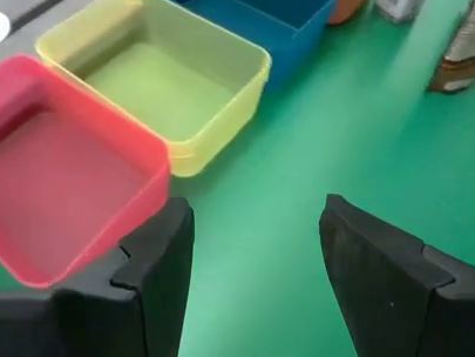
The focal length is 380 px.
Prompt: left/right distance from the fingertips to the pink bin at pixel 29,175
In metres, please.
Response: left: 0.180m

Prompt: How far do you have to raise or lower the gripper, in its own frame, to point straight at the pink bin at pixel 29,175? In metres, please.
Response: down: 0.081m

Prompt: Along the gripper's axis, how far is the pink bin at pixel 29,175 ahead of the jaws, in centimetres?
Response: approximately 21.0cm

